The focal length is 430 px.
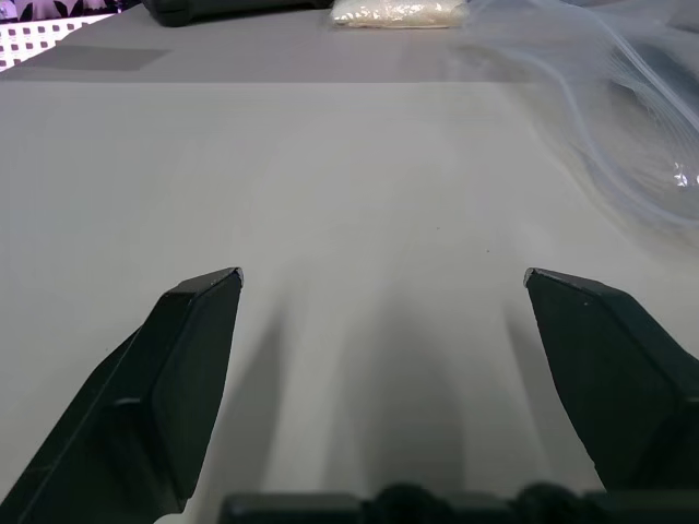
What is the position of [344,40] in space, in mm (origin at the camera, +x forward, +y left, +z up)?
(388, 3, 201)

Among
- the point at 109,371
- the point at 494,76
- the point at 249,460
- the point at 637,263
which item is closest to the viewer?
the point at 109,371

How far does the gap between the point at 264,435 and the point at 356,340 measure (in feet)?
0.126

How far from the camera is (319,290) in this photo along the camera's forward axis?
0.483 ft

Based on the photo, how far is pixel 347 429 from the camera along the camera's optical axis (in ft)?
0.363

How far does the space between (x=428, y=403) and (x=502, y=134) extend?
6.69 inches

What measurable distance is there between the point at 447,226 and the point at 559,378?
0.093 meters

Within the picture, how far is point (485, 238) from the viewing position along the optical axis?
165mm

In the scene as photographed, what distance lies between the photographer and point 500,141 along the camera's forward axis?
0.226 metres

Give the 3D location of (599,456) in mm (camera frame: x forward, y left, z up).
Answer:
(74, -44, -34)

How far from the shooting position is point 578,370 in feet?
0.263

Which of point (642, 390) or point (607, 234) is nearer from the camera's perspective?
point (642, 390)

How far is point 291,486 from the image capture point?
0.329ft

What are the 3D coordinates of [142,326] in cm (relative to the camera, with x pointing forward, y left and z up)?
(7.0, 3.3, -1.1)

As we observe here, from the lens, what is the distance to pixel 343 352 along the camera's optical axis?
0.129 metres

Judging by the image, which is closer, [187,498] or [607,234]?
[187,498]

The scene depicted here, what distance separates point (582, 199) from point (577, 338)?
126mm

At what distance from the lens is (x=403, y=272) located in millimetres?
153

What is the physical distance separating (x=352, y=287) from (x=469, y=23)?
0.369 m

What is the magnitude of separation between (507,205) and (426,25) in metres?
0.294

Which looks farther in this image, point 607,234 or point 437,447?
point 607,234

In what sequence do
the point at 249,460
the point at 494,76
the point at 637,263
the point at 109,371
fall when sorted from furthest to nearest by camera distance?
the point at 494,76
the point at 637,263
the point at 249,460
the point at 109,371

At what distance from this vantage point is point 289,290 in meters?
0.148
